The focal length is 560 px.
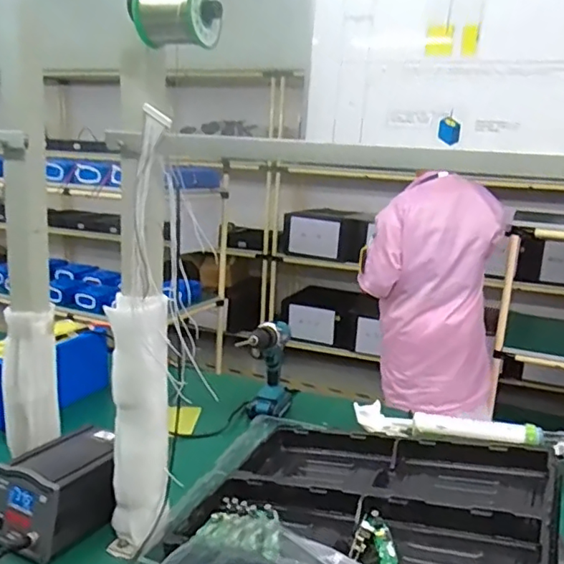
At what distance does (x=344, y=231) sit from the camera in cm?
285.3

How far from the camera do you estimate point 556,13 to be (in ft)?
1.65

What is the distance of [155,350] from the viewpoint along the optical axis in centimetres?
75.0

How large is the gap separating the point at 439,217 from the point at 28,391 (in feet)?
4.13

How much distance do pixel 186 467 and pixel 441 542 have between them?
48.0cm

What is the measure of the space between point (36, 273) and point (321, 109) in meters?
0.49

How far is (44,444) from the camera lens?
84.7cm

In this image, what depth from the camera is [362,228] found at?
2.70 m

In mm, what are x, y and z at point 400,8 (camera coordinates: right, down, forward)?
(118, -271, 554)

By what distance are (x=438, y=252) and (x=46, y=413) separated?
48.49 inches

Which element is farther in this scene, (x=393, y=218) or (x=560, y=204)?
(x=560, y=204)

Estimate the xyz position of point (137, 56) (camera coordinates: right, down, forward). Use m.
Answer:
(-0.175, -0.272, 0.683)

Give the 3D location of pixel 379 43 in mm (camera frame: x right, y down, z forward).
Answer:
(99, -242, 569)

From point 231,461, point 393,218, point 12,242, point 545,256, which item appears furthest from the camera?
point 545,256

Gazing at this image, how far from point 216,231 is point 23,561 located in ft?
5.83

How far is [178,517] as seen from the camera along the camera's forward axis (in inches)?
30.84

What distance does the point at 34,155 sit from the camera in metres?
0.80

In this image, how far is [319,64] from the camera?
0.59 metres

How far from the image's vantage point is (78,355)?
4.062 feet

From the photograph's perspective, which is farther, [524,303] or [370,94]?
[524,303]

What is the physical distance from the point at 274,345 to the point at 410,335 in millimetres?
794

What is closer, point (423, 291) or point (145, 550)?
point (145, 550)

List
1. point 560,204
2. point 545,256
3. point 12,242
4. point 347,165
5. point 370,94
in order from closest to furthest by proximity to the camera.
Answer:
point 370,94 < point 12,242 < point 560,204 < point 545,256 < point 347,165
